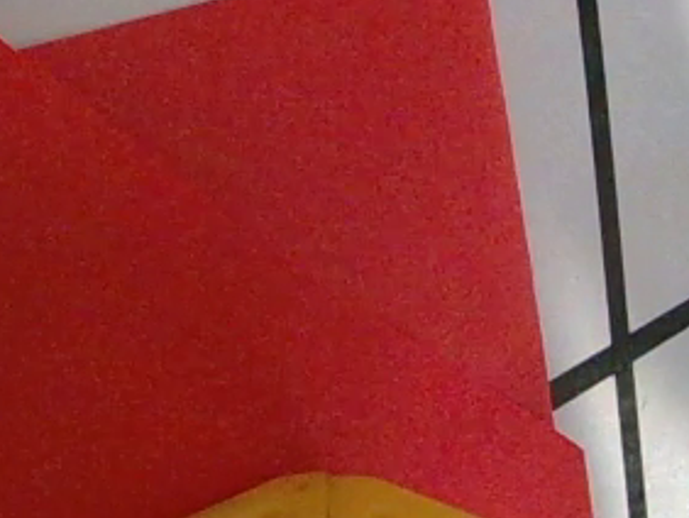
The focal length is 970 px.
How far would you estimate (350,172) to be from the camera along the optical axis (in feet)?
0.307

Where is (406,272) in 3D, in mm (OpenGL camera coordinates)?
(6, -1, -100)

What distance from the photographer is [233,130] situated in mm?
85

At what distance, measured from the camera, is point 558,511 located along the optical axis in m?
0.118

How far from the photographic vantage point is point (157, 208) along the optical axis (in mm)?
81

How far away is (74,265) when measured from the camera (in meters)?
0.077

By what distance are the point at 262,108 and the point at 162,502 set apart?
0.035 metres

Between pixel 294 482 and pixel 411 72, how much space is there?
41 mm

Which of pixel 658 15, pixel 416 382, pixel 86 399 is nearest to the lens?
pixel 86 399

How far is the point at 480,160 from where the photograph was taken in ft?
0.343

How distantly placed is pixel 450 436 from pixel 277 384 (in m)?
0.024

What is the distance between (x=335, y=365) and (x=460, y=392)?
18 mm

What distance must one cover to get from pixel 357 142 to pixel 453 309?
22 mm

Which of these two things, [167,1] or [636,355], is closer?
[167,1]

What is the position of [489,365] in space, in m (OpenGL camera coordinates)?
(0.016, -0.012, -0.109)

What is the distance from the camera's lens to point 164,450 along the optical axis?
0.084m

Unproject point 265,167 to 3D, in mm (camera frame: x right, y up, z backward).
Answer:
(-7, 8, -87)

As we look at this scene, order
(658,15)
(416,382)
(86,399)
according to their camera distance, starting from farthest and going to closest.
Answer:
(658,15), (416,382), (86,399)

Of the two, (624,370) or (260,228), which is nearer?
(260,228)

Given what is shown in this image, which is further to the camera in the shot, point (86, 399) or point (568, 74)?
point (568, 74)

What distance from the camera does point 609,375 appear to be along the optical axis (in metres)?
0.128

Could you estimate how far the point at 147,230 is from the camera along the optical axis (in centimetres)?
8.0

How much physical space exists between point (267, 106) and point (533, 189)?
0.040 meters
